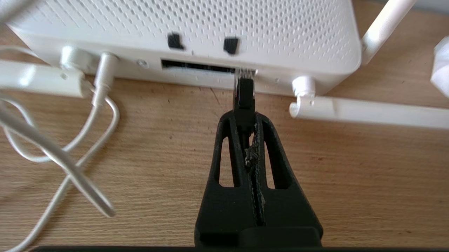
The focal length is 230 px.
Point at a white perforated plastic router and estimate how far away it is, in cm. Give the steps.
Position in the image: (296, 34)
Edge pixels: (30, 47), (361, 47)
Apparent span = 361 - 30 = 331 px
Physical span ≈ 21.3 cm
Depth = focal length * physical span / apparent span = 230 * 21.3 / 331 = 14.8 cm
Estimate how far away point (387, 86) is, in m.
0.200
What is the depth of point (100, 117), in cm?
14.7
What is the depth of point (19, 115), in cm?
13.8
